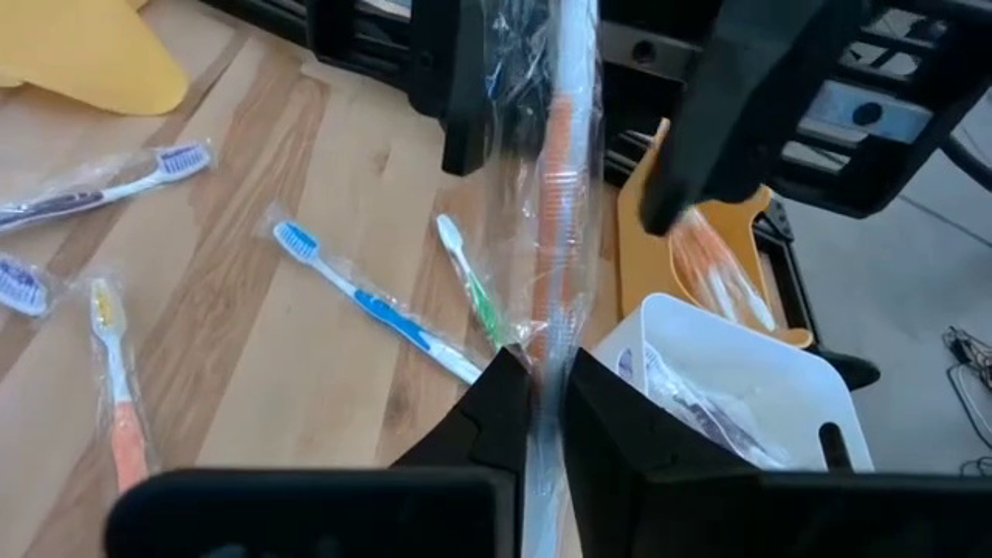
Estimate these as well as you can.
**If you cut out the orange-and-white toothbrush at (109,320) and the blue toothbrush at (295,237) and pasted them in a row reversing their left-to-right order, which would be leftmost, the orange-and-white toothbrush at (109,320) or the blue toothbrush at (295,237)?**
the blue toothbrush

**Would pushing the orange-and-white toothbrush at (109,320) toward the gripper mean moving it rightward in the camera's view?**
yes

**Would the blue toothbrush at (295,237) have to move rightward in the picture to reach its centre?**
yes

